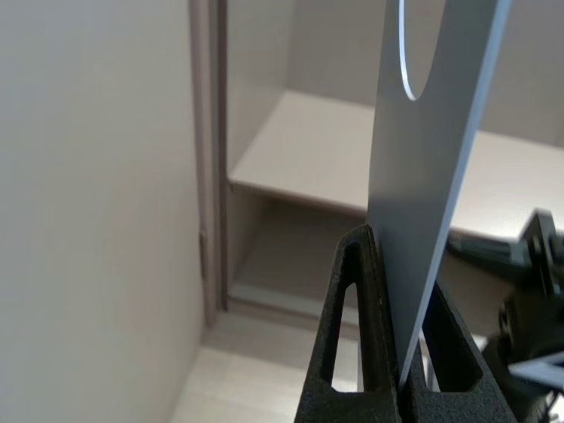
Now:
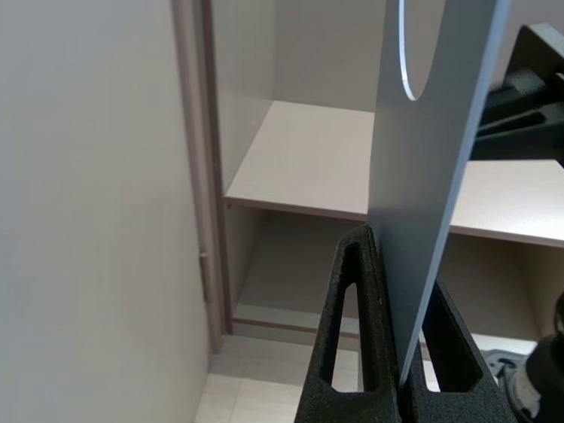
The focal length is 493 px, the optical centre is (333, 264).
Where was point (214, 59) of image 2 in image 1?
[225, 51]
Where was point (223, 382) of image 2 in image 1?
[213, 356]
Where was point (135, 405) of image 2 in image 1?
[125, 366]
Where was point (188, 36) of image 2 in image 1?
[201, 28]
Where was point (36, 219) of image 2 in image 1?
[43, 187]
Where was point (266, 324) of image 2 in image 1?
[260, 305]
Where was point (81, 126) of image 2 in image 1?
[91, 107]
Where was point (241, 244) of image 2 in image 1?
[242, 228]
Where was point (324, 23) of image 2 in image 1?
[340, 20]
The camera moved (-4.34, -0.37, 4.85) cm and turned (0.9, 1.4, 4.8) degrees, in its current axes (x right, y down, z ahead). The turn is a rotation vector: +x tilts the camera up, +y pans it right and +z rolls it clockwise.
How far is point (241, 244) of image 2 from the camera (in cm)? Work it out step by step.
Match in image 1: (242, 228)
Lens distortion: small
Corrected for the turn = (242, 228) rotated by (-0.9, -1.4, -4.8) degrees = (227, 244)
Parallax in x = 227 - 241 = -14 px
Pixels from centre = 227 - 333 = -106 px
Depth = (focal length * move right - pixels from centre * move ahead) / parallax = (493 * (-4.34) - (-106) * 4.85) / (-14) = (-2139.62 - (-514.1)) / (-14) = -1625.52 / (-14) = 116.1 cm
